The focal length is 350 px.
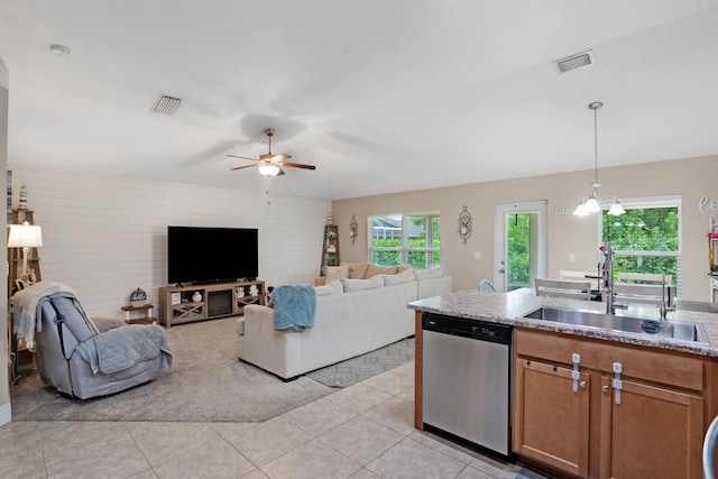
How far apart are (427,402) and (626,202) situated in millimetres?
4163

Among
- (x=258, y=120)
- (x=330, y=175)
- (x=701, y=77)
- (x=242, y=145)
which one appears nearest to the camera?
(x=701, y=77)

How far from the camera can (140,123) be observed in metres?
4.12

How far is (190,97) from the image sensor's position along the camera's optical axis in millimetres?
3438

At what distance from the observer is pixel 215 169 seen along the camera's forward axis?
19.4ft

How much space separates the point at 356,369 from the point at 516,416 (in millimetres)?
1942

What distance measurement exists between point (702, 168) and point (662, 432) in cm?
408

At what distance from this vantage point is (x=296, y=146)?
16.6 feet

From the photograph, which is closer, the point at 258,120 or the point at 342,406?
the point at 342,406

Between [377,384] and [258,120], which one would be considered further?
[258,120]

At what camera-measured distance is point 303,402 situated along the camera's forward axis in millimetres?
3029

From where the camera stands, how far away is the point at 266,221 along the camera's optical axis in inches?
291

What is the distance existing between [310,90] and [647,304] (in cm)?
327

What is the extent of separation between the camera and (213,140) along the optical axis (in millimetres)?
4719

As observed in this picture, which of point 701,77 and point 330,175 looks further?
point 330,175

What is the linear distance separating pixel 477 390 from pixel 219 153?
4.64m

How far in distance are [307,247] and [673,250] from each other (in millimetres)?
6374

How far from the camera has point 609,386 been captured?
1828 mm

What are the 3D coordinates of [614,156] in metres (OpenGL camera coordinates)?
(3.31, 1.08, -4.57)

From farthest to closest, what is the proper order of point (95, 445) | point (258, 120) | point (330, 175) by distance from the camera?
point (330, 175) → point (258, 120) → point (95, 445)

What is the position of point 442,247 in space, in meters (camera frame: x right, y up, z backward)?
(1.58, -0.15, -6.68)

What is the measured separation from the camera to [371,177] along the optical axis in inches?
261

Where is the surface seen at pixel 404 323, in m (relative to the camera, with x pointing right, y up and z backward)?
(0.63, -1.16, -4.86)
